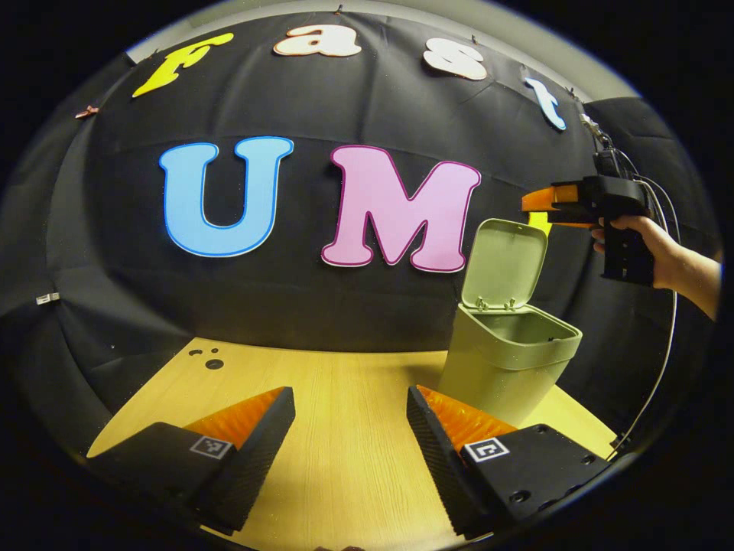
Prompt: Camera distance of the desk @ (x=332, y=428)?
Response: about 0.390 m

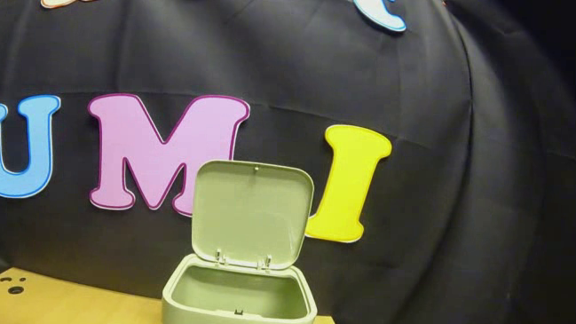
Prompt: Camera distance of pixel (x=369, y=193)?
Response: about 0.680 m

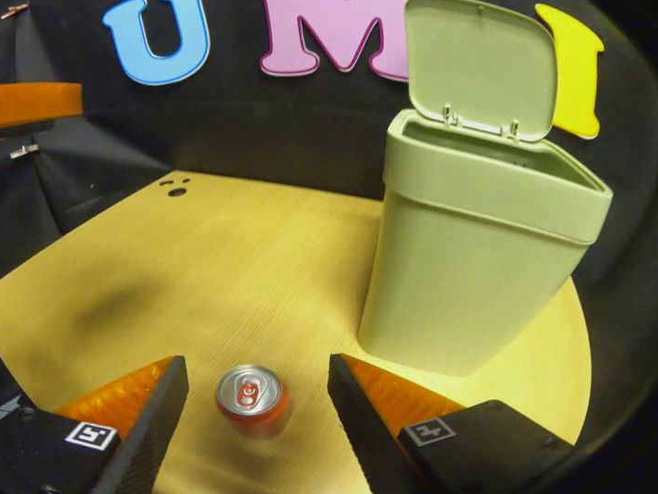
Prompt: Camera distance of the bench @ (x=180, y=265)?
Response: about 0.462 m

